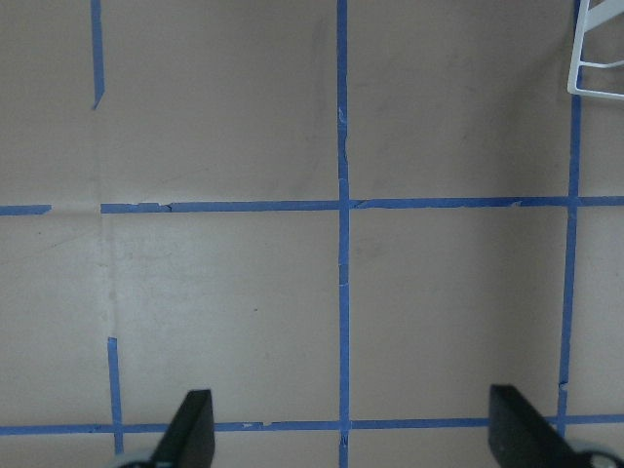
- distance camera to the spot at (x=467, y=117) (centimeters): 46.1
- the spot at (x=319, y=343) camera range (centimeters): 48.5
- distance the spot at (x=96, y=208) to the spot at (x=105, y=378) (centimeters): 18.3
